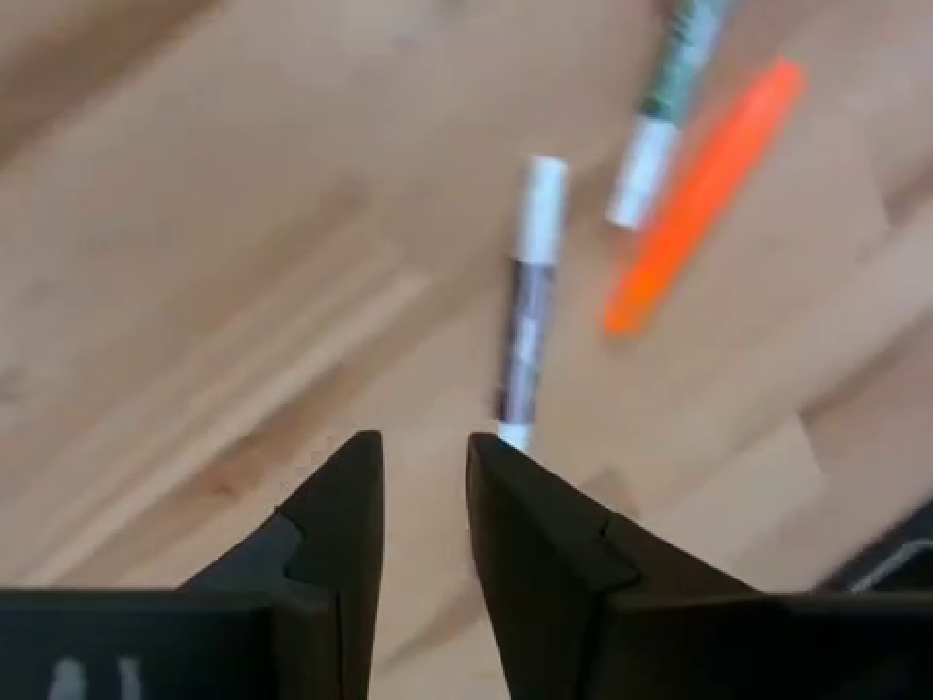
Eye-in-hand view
Q: Does the end effector have to travel left to line up with the orange marker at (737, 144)?
A: No
Q: Along the gripper's forward direction, how far do the fingertips have left to the orange marker, in millimetres?
A: 94 millimeters
Q: My hand camera: how far up or down to the orange marker from my aim, in millimetres?
A: Up: 51 millimeters
